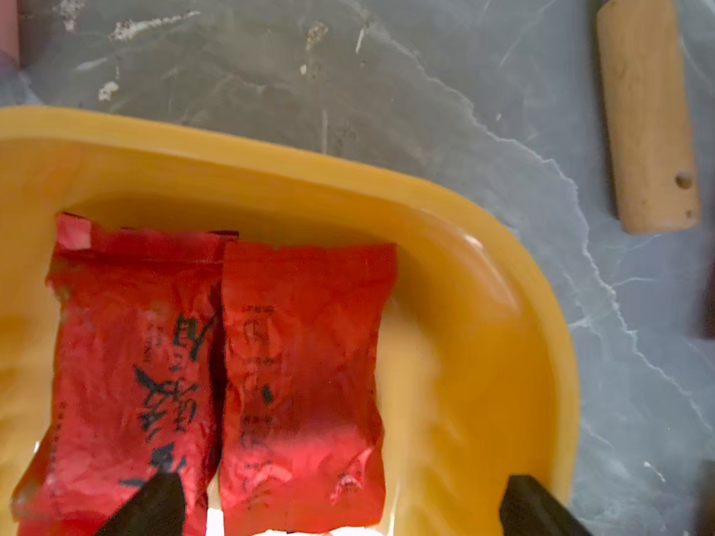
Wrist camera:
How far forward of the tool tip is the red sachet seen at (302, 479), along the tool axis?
Roughly 2.0 cm.
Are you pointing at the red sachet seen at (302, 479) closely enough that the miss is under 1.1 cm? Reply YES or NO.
NO
